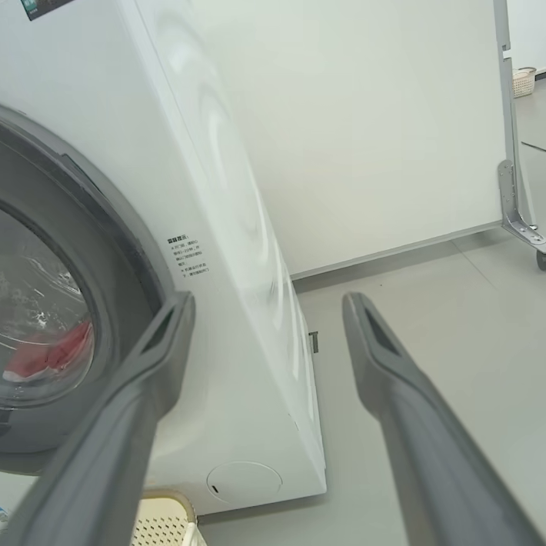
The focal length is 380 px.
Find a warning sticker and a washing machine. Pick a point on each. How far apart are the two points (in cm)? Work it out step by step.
Warning sticker: at (187, 251), depth ≈ 35.9 cm
Washing machine: at (9, 189), depth ≈ 31.8 cm
Gap in the image plane ≈ 15.2 cm
Depth gap = 35.9 − 31.8 = 4.1 cm
Distance = √(gap in the image plane² + depth gap²) = √(15.2² + 4.1²) = 15.7 cm
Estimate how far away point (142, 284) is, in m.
0.34
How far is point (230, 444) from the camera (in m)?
0.48
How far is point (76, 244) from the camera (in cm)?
33.8
